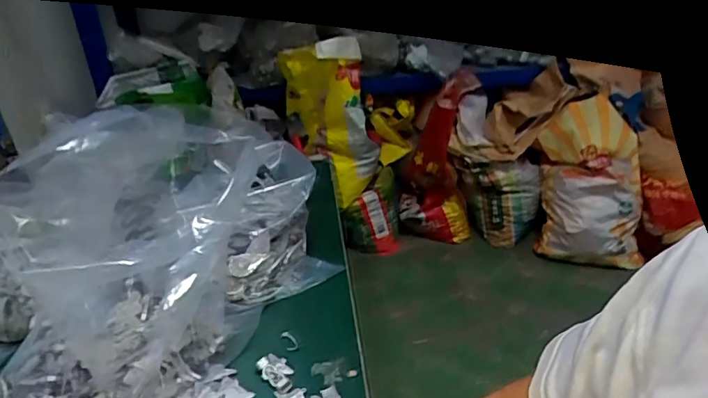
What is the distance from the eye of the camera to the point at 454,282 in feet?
5.581

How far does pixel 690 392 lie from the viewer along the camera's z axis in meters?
0.240

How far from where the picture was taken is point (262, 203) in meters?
0.623

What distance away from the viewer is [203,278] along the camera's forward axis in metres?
0.505

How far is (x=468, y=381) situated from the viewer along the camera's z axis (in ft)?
4.488

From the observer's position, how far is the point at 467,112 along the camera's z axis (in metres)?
1.777

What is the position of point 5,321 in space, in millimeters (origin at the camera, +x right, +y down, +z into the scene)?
(-380, 134, 555)

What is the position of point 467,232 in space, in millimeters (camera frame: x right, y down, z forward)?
(431, 128, 1920)

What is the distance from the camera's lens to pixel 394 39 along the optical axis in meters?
1.679

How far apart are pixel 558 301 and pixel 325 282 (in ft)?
3.886

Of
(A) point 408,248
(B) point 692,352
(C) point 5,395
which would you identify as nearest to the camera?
(B) point 692,352

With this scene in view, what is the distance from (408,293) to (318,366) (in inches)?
45.60

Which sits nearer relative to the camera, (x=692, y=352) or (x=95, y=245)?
(x=692, y=352)

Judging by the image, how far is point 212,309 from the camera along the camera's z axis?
57.3cm

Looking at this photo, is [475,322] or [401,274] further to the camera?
[401,274]

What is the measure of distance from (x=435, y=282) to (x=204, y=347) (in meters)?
1.257

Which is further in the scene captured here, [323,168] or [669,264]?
[323,168]

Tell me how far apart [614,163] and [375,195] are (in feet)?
2.636

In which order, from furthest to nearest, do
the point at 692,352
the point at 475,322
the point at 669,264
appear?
1. the point at 475,322
2. the point at 669,264
3. the point at 692,352

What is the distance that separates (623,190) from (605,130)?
0.688ft

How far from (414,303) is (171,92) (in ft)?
3.379

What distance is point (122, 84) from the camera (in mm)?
1707

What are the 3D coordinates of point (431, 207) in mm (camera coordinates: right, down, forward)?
(290, 33, 1897)
